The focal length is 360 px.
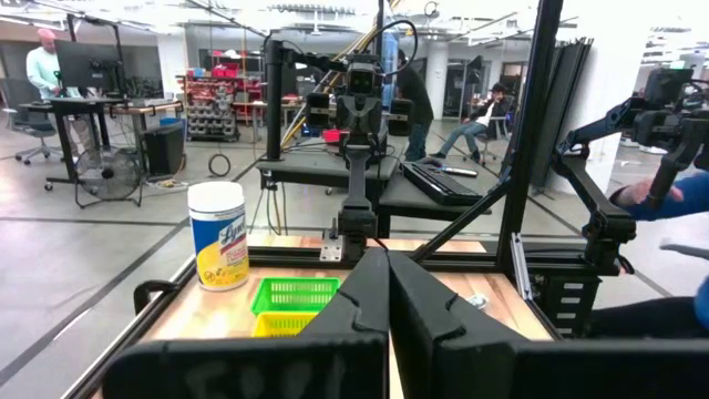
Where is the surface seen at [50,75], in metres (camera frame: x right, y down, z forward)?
(-3.260, -1.351, 3.756)

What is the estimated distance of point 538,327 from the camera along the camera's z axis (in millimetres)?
713

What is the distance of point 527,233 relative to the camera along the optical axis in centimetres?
330.6

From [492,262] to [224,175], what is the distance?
4.150 metres

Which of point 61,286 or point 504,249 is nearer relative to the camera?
point 504,249

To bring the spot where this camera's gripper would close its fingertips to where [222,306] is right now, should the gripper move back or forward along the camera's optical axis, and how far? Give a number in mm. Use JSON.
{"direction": "forward", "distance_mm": 643}

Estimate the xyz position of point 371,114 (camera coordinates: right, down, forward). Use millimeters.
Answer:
(27, -174, 705)

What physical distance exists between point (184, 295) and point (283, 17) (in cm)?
503.2

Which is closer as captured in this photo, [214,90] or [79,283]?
[79,283]

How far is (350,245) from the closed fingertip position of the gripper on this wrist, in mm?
792

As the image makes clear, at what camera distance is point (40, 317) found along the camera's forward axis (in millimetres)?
2071

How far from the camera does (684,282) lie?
2506mm

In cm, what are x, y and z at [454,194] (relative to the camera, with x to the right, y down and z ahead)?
(32.2, -2.9, 119.2)

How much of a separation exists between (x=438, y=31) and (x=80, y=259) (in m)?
4.610

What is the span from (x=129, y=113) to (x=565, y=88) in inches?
187.13

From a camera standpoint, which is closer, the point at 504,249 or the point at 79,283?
the point at 504,249

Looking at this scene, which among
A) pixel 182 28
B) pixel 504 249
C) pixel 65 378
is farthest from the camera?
pixel 182 28

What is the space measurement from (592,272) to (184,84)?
5.534 meters

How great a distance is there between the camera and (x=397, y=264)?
0.309 feet

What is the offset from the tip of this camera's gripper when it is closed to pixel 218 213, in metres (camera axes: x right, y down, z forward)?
(-0.298, 0.002, 0.631)

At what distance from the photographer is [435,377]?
0.063 metres

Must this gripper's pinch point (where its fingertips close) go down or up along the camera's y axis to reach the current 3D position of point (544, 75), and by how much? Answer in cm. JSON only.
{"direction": "up", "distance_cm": 29.5}

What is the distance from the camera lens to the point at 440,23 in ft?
15.333

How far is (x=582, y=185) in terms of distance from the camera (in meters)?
0.918

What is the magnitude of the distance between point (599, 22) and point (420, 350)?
4.433m

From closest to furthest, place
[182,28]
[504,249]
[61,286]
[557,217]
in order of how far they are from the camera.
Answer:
[504,249] → [61,286] → [557,217] → [182,28]

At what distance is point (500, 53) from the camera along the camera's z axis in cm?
466.7
